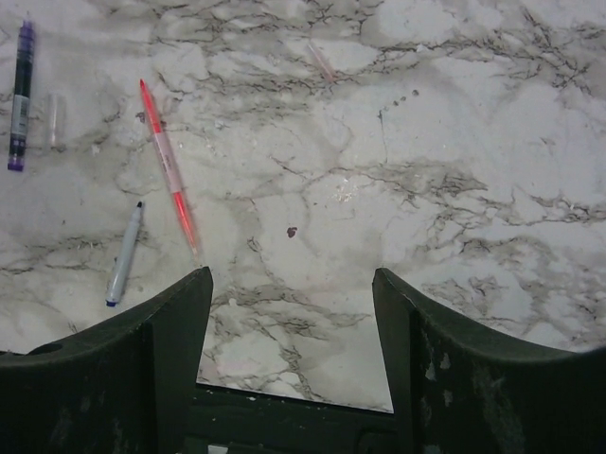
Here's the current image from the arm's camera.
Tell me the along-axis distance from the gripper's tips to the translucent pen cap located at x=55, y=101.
7.3 inches
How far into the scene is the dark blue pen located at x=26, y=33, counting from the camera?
11.2 inches
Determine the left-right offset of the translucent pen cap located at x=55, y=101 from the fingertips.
7.6 inches left
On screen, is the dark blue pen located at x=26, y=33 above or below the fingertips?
above
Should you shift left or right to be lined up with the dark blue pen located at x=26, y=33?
left
